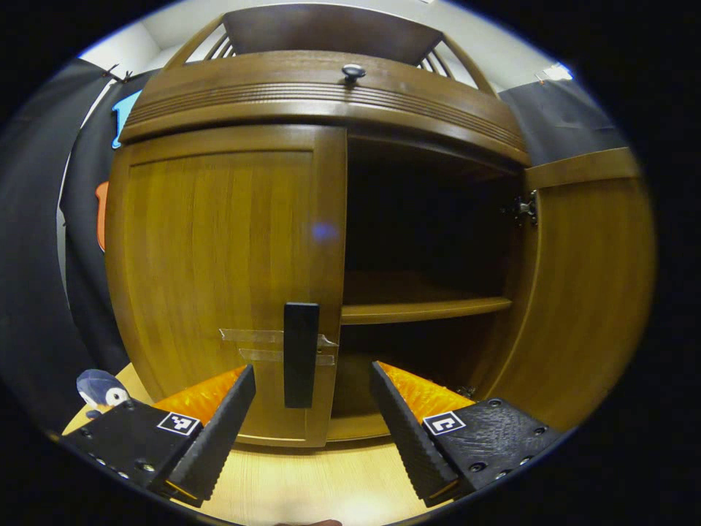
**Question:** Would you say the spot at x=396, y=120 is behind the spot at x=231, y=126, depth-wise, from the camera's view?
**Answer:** yes

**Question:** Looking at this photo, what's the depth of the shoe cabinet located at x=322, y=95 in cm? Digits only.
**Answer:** 17.2

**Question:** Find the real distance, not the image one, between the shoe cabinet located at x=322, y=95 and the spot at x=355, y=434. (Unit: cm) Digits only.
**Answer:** 52.7

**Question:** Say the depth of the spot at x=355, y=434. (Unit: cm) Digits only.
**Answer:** 29.3

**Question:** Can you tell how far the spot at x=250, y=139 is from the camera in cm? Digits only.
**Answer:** 16.9

